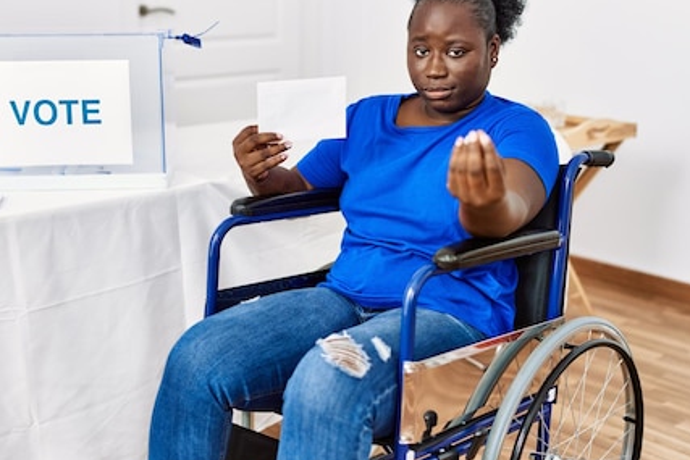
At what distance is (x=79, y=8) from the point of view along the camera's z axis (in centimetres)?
292

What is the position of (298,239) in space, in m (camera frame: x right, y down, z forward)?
(-0.10, 0.02, 2.07)

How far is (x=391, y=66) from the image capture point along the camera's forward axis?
3.87 metres

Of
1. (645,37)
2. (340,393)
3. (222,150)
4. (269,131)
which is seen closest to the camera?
(340,393)

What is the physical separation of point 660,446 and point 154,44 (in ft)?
4.87

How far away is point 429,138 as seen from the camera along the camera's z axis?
1600 mm

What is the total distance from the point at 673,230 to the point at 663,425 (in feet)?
3.20

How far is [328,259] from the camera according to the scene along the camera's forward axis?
215cm

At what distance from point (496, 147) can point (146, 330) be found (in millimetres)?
769

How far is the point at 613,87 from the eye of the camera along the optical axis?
330 cm

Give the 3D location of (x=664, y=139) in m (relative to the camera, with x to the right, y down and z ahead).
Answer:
(1.02, -0.29, 3.22)

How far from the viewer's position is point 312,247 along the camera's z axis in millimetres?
2109

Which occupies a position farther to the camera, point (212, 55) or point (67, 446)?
point (212, 55)

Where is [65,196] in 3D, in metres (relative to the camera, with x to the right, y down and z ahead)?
(-0.50, -0.06, 1.76)

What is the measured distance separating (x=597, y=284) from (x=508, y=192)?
2.18 metres

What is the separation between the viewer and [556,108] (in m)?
2.94

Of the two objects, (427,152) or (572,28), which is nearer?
(427,152)

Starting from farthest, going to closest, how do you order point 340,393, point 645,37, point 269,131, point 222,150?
point 645,37 → point 222,150 → point 269,131 → point 340,393

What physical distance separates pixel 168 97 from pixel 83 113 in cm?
17

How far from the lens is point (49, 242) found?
5.57ft

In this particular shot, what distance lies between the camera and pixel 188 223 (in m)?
1.88

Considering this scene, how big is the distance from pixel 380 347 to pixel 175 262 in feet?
2.13

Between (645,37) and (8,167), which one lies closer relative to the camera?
(8,167)
